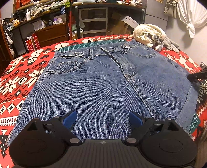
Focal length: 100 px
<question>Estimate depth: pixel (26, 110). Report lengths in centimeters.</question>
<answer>Looks like 15.3 centimeters.</answer>
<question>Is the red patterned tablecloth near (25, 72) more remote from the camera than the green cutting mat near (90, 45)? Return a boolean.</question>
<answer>False</answer>
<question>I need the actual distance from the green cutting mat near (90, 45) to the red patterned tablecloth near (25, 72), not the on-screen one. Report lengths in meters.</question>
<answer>Just about 0.272 meters.</answer>
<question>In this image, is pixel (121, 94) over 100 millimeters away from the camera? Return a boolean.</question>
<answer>True</answer>
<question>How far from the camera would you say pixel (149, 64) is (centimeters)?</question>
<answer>I'd estimate 24.8 centimeters.</answer>
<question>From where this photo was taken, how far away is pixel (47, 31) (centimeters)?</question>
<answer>Its depth is about 102.9 centimeters.</answer>
